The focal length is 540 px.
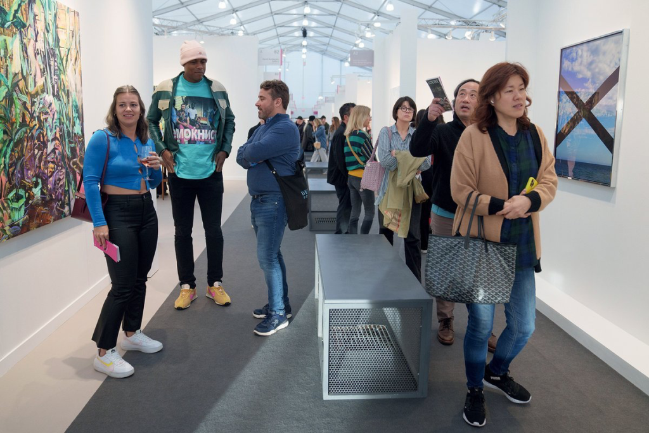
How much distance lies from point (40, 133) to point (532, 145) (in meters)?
2.69

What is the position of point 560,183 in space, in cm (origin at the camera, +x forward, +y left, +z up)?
(417, -182, 25)

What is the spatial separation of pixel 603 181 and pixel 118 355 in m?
3.14

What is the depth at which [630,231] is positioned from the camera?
3.27 metres

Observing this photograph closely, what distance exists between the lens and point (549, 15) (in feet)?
14.3

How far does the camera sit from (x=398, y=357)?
2732 mm

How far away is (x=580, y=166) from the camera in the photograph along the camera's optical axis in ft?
12.6

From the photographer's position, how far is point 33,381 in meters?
2.78

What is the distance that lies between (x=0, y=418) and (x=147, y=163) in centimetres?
135

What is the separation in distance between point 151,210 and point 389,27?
19.5 meters

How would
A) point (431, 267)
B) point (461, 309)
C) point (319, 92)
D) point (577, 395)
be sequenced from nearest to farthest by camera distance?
1. point (431, 267)
2. point (577, 395)
3. point (461, 309)
4. point (319, 92)

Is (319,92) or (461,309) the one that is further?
(319,92)

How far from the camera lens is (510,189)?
7.18ft

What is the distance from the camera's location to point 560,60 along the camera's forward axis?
13.5 ft

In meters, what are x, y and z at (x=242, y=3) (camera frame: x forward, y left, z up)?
(19.14, 2.90, 7.51)

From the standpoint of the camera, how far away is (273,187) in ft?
10.7

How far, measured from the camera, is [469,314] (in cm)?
235

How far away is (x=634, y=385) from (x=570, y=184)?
165 cm

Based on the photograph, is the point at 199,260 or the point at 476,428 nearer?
the point at 476,428

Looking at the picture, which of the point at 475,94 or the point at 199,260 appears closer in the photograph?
the point at 475,94

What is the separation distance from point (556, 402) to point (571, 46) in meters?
2.61

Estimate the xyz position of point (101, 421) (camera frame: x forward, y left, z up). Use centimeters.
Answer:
(241, 99, -91)

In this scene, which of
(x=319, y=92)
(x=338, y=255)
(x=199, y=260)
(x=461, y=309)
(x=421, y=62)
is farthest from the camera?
(x=319, y=92)
